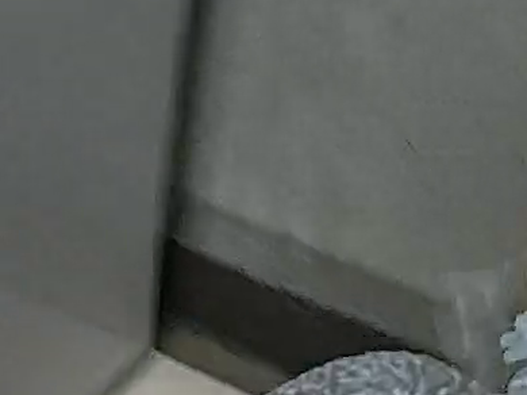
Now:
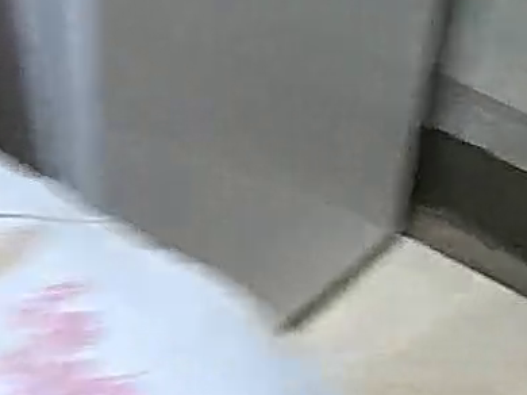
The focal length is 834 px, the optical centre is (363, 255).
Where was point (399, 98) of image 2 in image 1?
[137, 220]
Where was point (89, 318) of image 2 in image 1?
out of view
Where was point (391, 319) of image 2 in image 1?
out of view
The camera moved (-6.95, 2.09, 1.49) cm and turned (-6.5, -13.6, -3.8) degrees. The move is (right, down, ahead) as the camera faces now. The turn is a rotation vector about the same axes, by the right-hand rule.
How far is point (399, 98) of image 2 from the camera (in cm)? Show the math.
In image 1: (137, 220)
Lens distortion: too large to triangulate
Depth ≈ 94.4 cm
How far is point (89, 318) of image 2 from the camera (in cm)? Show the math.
In image 1: out of view, so can't triangulate
Depth ≈ 28.3 cm
